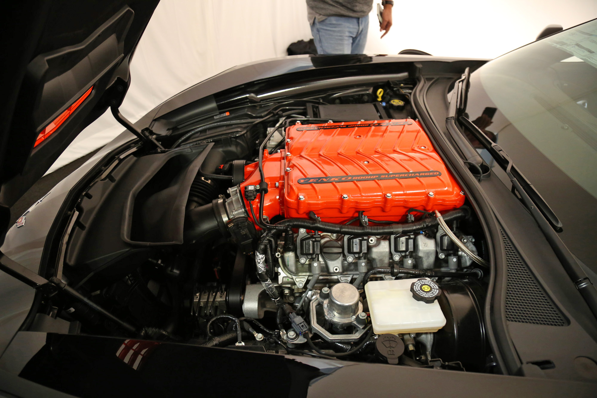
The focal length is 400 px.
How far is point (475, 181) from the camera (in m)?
1.083
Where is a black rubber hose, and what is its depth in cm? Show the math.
Location: (374, 229)
Edge pixels: (277, 223), (469, 214)
Size in pixels = sqrt((469 - 277)^2 + (223 - 214)^2) = 192 px
True size ≈ 51.6 cm
Depth = focal length * true size / size in pixels = 400 * 51.6 / 192 = 107.5 cm
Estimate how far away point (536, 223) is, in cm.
98.5
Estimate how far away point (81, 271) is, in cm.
91.8
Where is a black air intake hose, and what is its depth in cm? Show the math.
Location: (205, 222)
Edge pixels: (183, 236), (225, 209)
Size in pixels = sqrt((225 - 183)^2 + (236 - 209)^2) = 50 px
True size ≈ 13.3 cm
Depth = focal length * true size / size in pixels = 400 * 13.3 / 50 = 106.4 cm
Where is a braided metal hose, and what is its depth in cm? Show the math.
Location: (459, 241)
Edge pixels: (435, 210), (487, 266)
Size in pixels = sqrt((487 - 435)^2 + (266 - 210)^2) = 76 px
True size ≈ 19.4 cm
Depth = focal length * true size / size in pixels = 400 * 19.4 / 76 = 102.1 cm
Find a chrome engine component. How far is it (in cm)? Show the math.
Location: (338, 313)
Edge pixels: (323, 287), (354, 340)
Size in pixels = sqrt((354 - 323)^2 + (340 - 287)^2) = 61 px
True size ≈ 15.3 cm
Depth = focal length * true size / size in pixels = 400 * 15.3 / 61 = 100.3 cm
